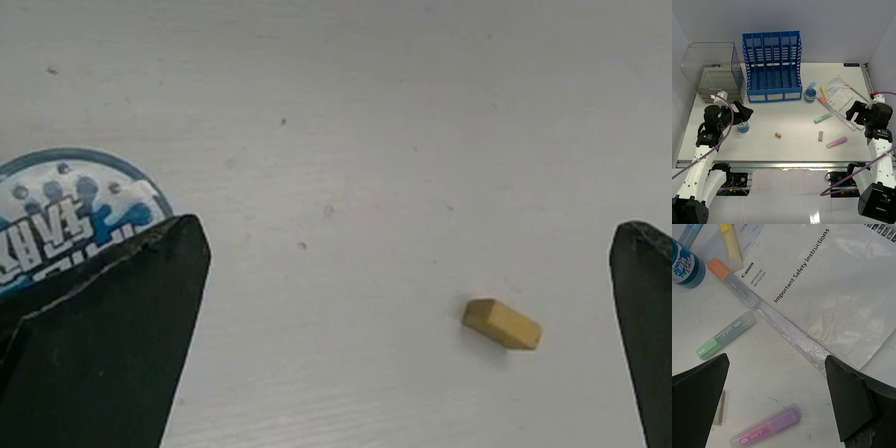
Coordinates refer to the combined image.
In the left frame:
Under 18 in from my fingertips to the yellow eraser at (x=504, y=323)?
Yes
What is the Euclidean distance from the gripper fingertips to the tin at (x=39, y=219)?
4.8 in
